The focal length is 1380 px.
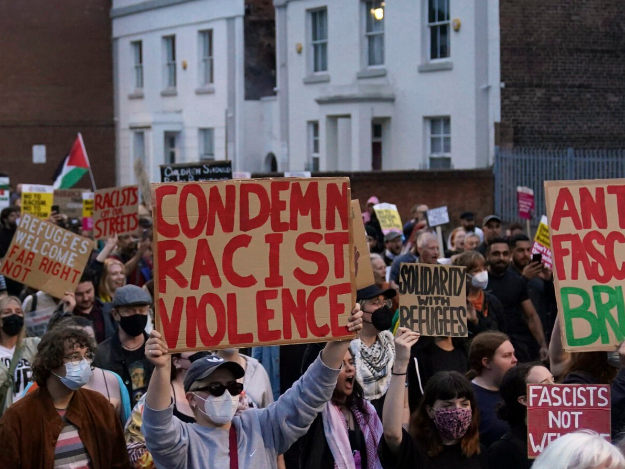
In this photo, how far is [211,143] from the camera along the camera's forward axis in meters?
37.7

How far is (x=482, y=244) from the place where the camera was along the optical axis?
15.9 meters

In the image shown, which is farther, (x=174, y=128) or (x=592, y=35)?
(x=174, y=128)

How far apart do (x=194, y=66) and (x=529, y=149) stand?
47.2 ft

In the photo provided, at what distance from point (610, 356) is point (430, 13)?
22592mm

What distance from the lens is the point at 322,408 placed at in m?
5.60

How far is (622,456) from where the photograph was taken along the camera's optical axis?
405cm

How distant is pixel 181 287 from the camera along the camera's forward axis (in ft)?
18.2

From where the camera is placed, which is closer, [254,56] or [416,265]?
[416,265]

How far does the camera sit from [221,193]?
5618mm

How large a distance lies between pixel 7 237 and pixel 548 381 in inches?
598

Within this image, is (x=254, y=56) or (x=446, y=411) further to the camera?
(x=254, y=56)

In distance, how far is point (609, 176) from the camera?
25520mm

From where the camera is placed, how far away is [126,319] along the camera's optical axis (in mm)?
8333

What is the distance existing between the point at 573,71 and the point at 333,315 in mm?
23376

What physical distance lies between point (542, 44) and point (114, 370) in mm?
20745

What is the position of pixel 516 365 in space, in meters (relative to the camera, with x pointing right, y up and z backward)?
(1.01, -0.65, -6.83)

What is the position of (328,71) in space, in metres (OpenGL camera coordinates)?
(0.37, 3.76, -31.73)

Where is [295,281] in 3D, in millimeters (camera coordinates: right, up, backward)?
(-71, -194, -5695)

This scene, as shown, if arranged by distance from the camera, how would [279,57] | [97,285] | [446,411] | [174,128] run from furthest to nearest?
[174,128]
[279,57]
[97,285]
[446,411]

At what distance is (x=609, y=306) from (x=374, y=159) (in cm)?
2389

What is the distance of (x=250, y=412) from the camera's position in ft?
18.3

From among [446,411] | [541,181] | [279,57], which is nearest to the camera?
[446,411]
